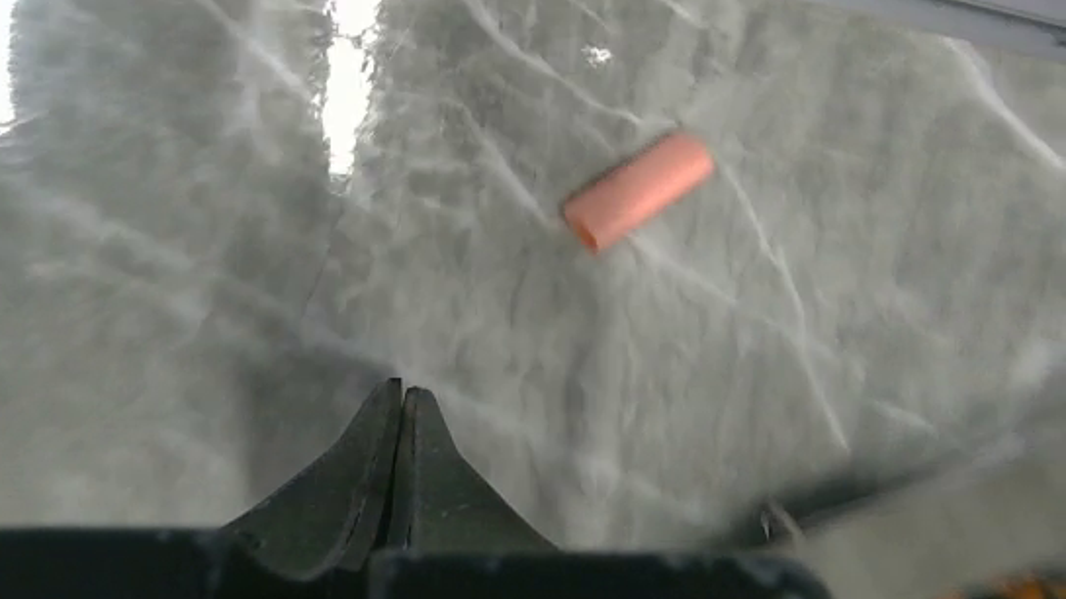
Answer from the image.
> What's the grasp width for the orange pen cap at (638, 192)?
0.013 m
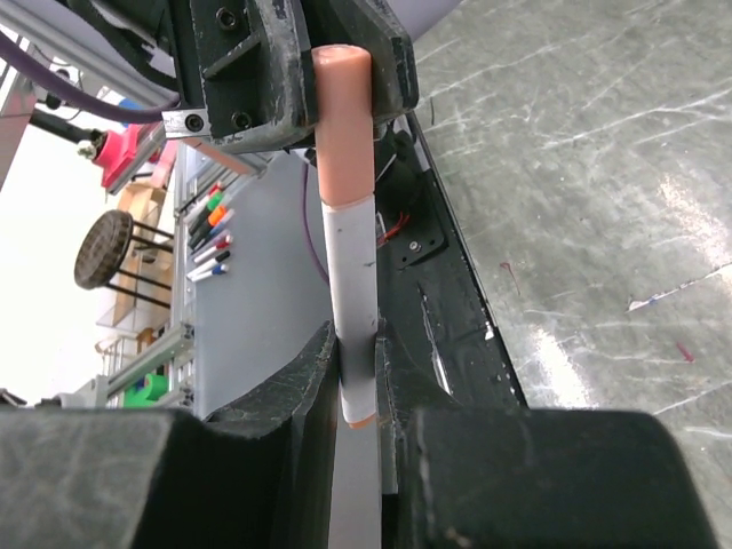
> What's the grasp width for the salmon-orange cap at (343, 116)?
0.011 m
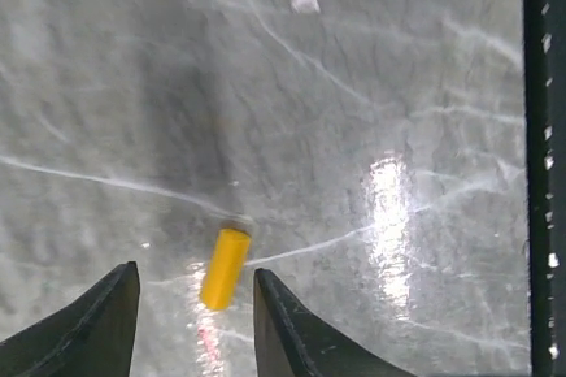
> What's the grasp width for the short orange cap at (225, 268)?
0.013 m
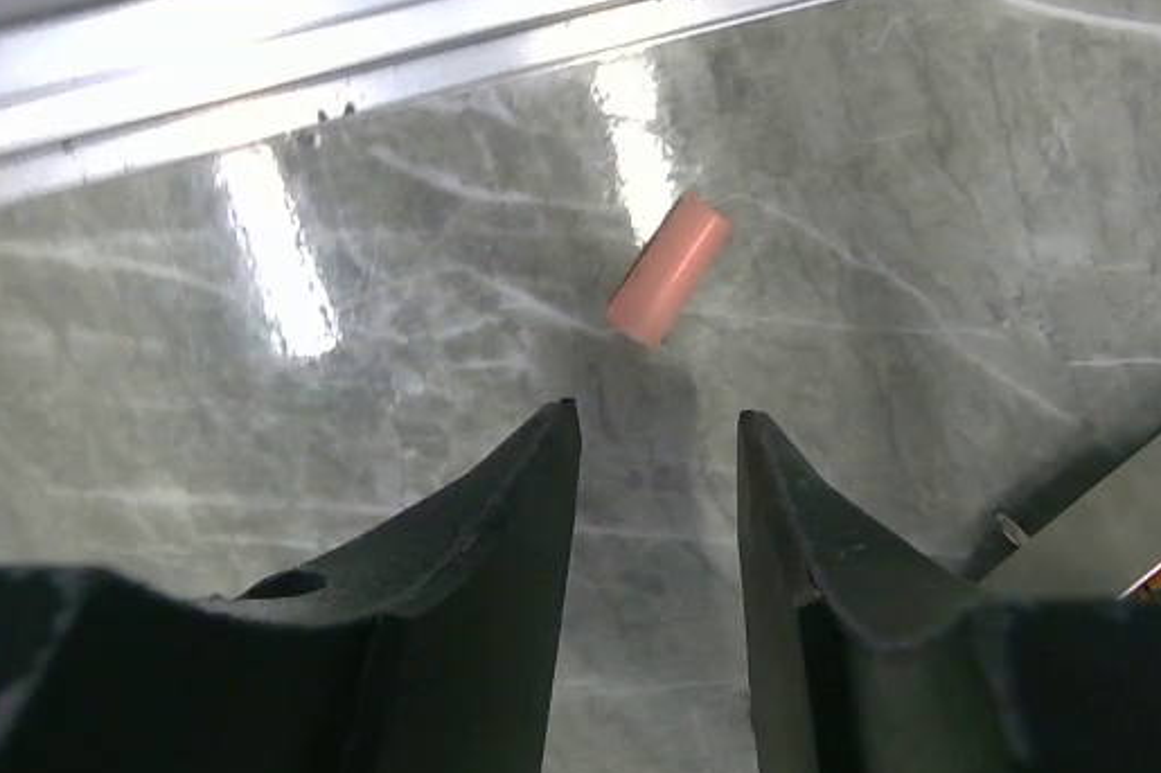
> What's the grasp width for the seemingly pink cap at (668, 269)?
0.013 m
